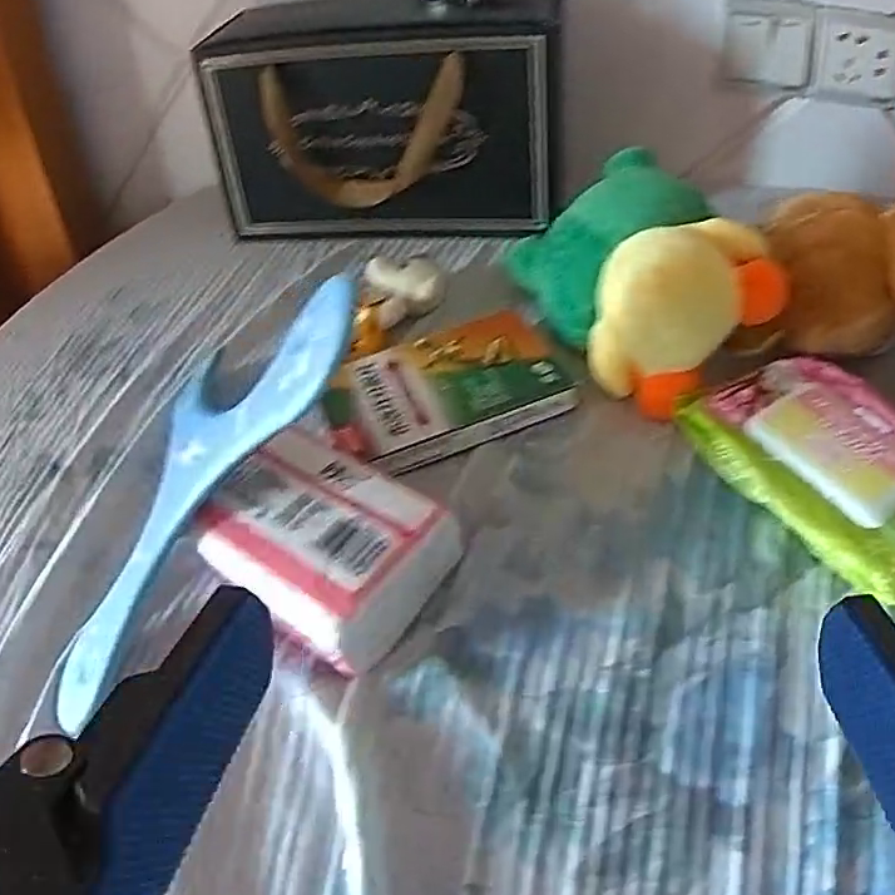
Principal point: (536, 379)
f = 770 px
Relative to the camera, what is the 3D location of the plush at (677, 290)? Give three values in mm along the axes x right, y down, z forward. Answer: 70, -48, 377
